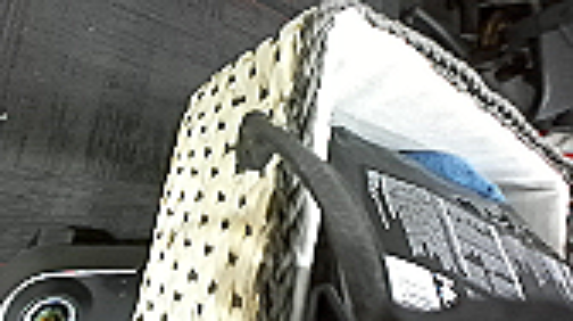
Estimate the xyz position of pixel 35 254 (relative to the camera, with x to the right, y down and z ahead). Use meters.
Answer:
(-0.171, 0.059, 0.211)

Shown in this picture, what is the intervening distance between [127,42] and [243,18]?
0.115 meters

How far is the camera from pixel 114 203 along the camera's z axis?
0.782ft

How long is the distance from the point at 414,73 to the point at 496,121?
0.112m

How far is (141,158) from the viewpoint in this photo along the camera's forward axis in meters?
0.250

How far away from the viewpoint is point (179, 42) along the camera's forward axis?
270 millimetres

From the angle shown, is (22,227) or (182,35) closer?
(22,227)

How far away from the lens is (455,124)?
259 millimetres

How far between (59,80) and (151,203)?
0.368 ft

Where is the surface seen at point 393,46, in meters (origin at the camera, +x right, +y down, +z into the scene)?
(0.065, -0.071, 0.176)

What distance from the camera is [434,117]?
0.818 feet

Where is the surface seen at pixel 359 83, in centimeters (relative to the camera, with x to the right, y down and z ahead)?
(5.3, -5.8, 20.9)

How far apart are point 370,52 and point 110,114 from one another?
197 mm

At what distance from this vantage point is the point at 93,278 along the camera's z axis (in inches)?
9.05

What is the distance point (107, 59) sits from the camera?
0.783 feet

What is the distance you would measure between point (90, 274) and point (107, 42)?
180mm

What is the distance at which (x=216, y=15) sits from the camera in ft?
0.954

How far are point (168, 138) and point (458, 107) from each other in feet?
0.775

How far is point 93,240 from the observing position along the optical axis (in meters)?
0.230
